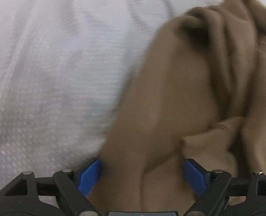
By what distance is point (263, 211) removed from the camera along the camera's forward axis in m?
0.050

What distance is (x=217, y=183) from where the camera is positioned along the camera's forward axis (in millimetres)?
80

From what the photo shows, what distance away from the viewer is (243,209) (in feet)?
0.183

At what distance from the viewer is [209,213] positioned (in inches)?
2.30

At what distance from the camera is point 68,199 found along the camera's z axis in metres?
0.071

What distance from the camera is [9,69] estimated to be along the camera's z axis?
13.6 centimetres

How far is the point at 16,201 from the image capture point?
61 millimetres

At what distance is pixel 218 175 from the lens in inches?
3.47

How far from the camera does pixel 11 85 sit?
0.135 m
